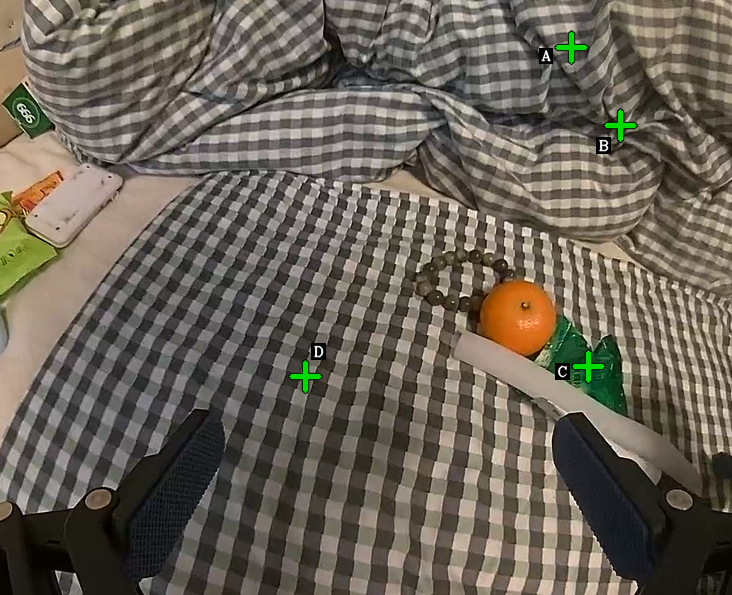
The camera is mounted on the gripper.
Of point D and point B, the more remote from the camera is point B.
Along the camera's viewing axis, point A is 9.9 inches out.
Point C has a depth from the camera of 9.7 inches.
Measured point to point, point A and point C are 10.1 inches apart.
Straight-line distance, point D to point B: 13.5 inches.
